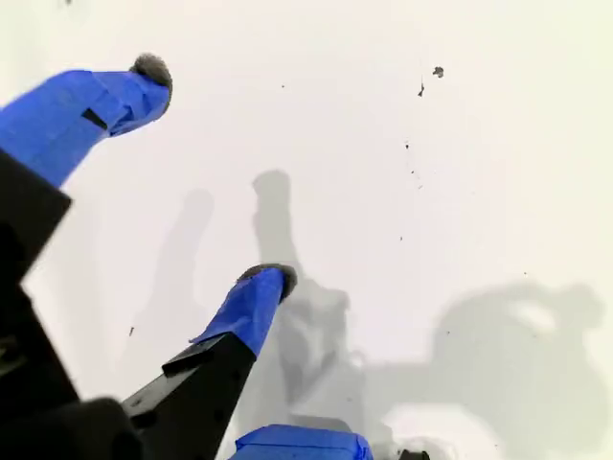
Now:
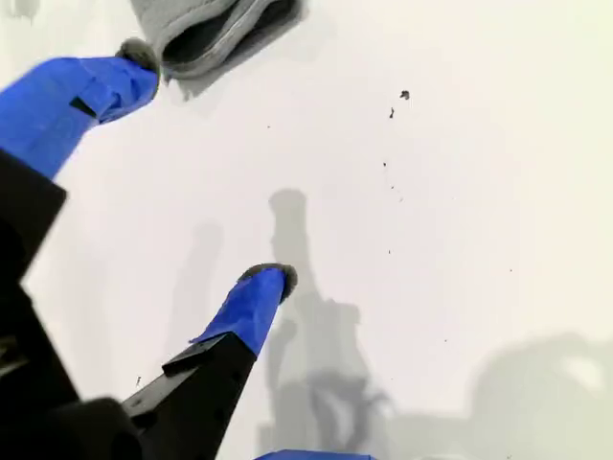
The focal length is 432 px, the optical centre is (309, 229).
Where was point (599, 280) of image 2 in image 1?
[594, 288]
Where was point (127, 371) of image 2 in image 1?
[118, 320]
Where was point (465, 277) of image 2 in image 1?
[463, 269]
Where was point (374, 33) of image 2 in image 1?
out of view
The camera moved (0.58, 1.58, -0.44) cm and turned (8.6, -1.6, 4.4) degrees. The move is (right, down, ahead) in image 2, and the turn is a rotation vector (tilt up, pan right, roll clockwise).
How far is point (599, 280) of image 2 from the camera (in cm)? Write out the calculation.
Same point in image 1: (594, 288)
Lens distortion: small
Corrected for the turn = (594, 288) rotated by (-8.6, 1.6, -4.4) degrees = (627, 334)
Disparity in y = 334 - 280 = 54 px
Pixels from centre = 334 - 229 = 105 px
Depth = (focal length × move down - pixels from centre × move ahead) / disparity = (432 × 1.58 - 105 × (-0.44)) / 54 = (682.56 - (-46.2)) / 54 = 728.76 / 54 = 13.5 cm
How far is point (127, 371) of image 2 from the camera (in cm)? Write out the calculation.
Same point in image 1: (118, 320)
Lens distortion: small
Corrected for the turn = (118, 320) rotated by (-8.6, 1.6, -4.4) degrees = (134, 404)
Disparity in y = 404 - 371 = 33 px
Pixels from centre = 404 - 229 = 175 px
Depth = (focal length × move down - pixels from centre × move ahead) / disparity = (432 × 1.58 - 175 × (-0.44)) / 33 = (682.56 - (-77)) / 33 = 759.56 / 33 = 23.0 cm
